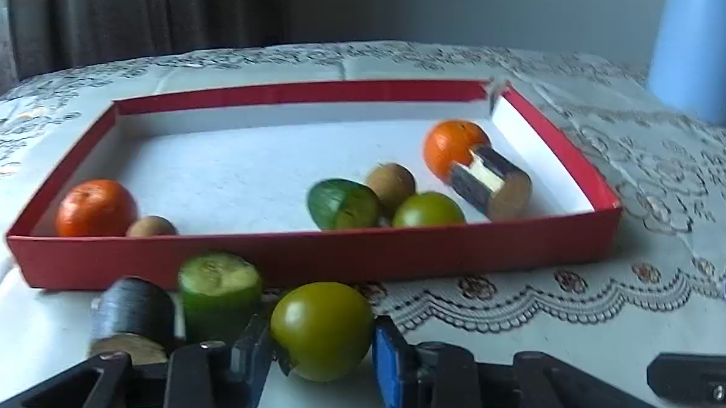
Looking at this photo, which side of the orange fruit at pixel x=97, y=208 holds the green tomato at pixel x=325, y=321, right or left?
(A) left (B) right
Answer:
(B) right
Suppose the green tomato at pixel x=325, y=321 were placed in the blue kettle's spot. Would it appear smaller in the camera image than it does now?
(A) yes (B) no
Answer:
(A) yes
Would the blue kettle need a longer hook than the orange fruit at pixel x=97, y=208 to pull it in to the camera?
(A) yes (B) no
Answer:
(A) yes
To move the small brown fruit at pixel x=147, y=222 off the picture by the shortest route, should it be slid right or left?
(A) right (B) left
Answer:
(B) left
If the arm slides the green tomato at pixel x=325, y=321 to the left in the image, does that move it away from or toward the blue kettle?
(A) away from (B) toward
Answer:
(A) away from
Which side of the small brown fruit at pixel x=147, y=222 is the blue kettle on, left or right?
(A) left (B) right
Answer:
(B) right
